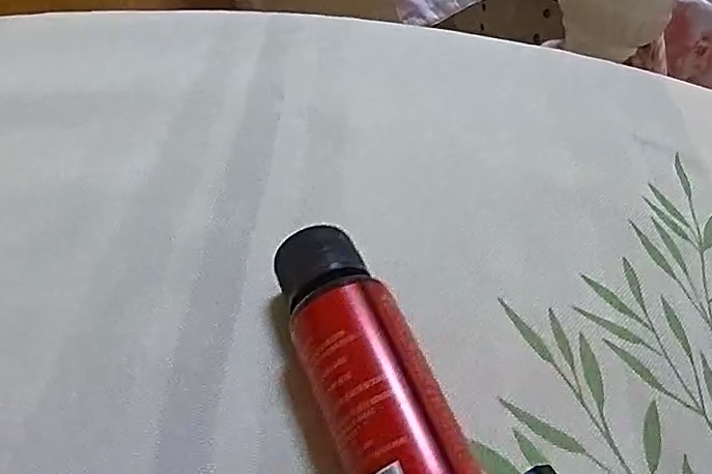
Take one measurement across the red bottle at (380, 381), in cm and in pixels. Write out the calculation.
Physical size ≈ 2.2 cm
Opposite edges: (320, 408), (427, 362)
Size in the image = √((427 − 320)² + (408 − 362)²) = 116 px
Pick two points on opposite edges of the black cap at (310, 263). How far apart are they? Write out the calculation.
Physical size ≈ 1.8 cm
Opposite edges: (278, 279), (353, 243)
Size in the image = √((353 − 278)² + (279 − 243)²) = 83 px
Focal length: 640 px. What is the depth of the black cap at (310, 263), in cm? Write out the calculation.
Distance from the camera = focal length × physical size / size in the image = 640 × 1.8 / 83 = 13.9 cm
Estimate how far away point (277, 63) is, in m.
0.213
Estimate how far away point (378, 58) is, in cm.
21.7
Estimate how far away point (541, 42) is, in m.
0.439
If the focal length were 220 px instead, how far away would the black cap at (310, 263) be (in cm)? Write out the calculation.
Distance from the camera = focal length × physical size / size in the image = 220 × 1.8 / 83 = 4.8 cm
